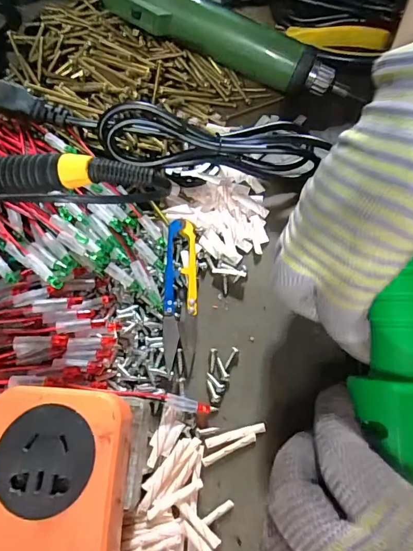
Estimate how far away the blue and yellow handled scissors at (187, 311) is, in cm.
26.6
